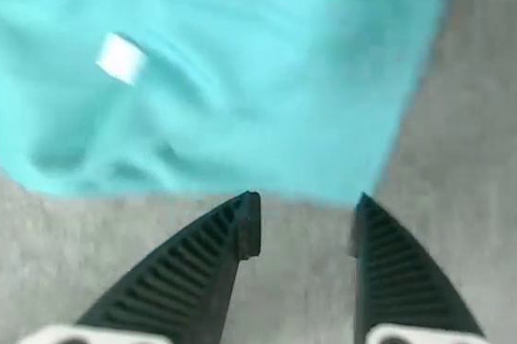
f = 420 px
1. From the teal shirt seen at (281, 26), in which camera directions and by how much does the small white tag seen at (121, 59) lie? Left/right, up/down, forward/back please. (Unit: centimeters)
7.1 left / 1.1 down / 1.3 forward
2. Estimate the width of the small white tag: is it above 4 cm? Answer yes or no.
No
